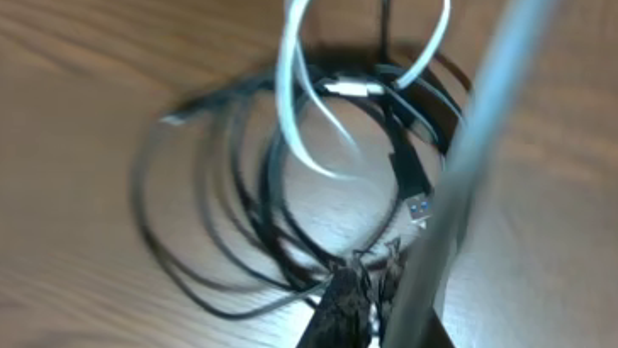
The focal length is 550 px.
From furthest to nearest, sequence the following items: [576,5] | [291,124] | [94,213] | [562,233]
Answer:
1. [94,213]
2. [291,124]
3. [562,233]
4. [576,5]

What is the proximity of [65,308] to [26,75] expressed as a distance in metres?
0.175

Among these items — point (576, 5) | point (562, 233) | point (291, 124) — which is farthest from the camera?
point (291, 124)

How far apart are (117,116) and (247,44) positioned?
0.109 m

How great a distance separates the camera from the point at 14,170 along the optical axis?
43.3cm

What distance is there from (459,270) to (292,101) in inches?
5.85

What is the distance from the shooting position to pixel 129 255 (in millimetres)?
413

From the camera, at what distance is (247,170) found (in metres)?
0.373

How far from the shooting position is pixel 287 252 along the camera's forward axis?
373 mm

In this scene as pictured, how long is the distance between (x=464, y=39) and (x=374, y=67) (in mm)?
57

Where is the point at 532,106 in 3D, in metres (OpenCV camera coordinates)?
(0.130, -0.039, 0.308)

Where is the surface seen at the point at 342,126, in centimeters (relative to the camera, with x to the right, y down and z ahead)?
(2.2, -3.0, 34.6)

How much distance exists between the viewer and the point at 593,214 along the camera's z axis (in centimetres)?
30.8

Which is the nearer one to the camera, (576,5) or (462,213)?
(576,5)

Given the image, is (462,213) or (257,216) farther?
(257,216)

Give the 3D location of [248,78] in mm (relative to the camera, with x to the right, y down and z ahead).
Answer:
(-38, -63, 361)

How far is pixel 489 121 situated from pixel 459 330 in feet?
0.431

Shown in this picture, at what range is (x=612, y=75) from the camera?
0.955 ft

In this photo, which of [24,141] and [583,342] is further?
[24,141]

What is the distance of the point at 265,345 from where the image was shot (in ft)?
1.280

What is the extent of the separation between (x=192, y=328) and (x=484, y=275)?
206 mm

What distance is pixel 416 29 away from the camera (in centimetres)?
32.2

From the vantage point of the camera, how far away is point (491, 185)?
323mm
